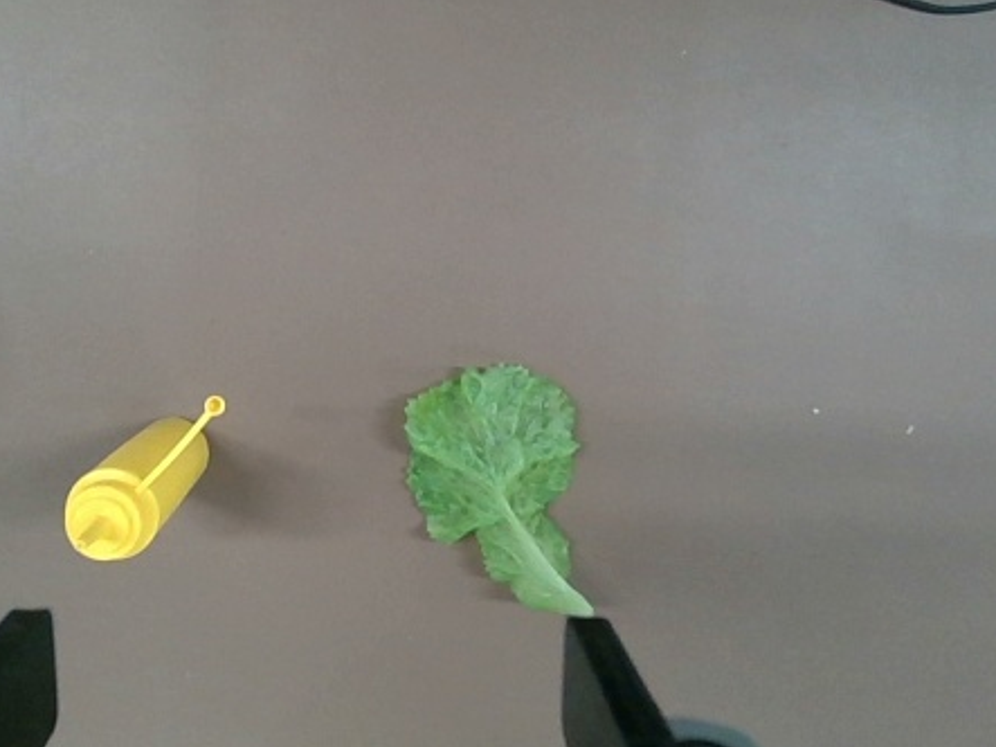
Input: Compared with the jaws, is the green lettuce leaf on the left or the right? Answer in a sentence.
Output: In this image, the green lettuce leaf sits on the gripper's right.
Input: Teleop check — nudging the hand 60 cm forward, would it still be short of the green lettuce leaf? Answer yes or no.
Output: No.
Input: left or right of the gripper, the yellow squeeze bottle? Answer in a sentence.
Output: To bring the tool in line with the yellow squeeze bottle, nudge it left.
Input: How much more forward travel do the fingers need to be level with the yellow squeeze bottle, in centimeters? Answer in a sentence.
Output: Counting only the direction the gripper points, the yellow squeeze bottle is ahead of the jaw tips by 25.8 cm.
